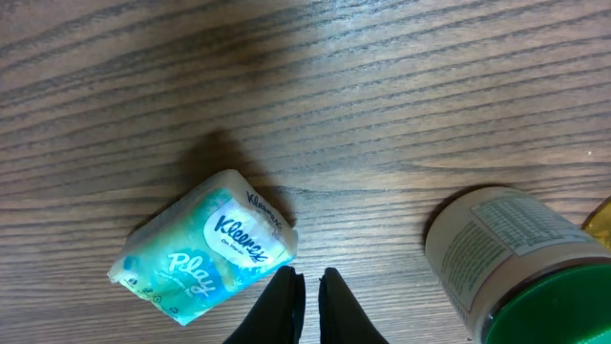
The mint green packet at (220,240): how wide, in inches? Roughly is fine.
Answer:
2 in.
